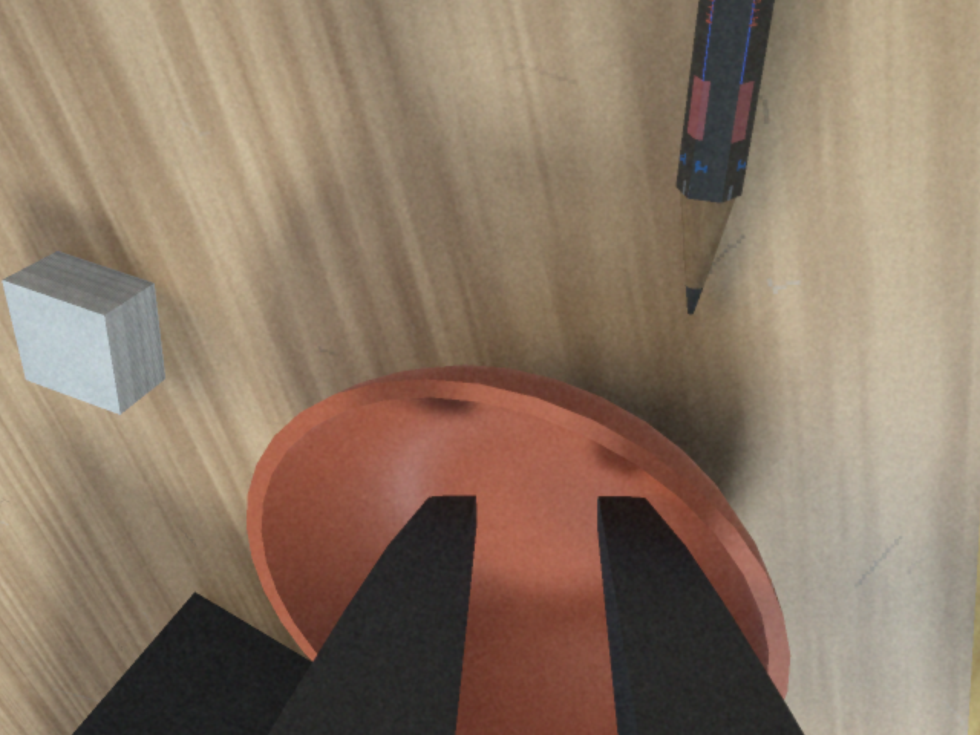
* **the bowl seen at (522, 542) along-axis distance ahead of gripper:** 0.015 m
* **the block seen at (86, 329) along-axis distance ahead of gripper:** 0.022 m
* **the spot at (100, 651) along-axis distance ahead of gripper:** 0.076 m
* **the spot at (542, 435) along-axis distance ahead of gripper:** 0.008 m
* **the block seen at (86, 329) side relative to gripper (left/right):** left
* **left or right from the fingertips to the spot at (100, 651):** left
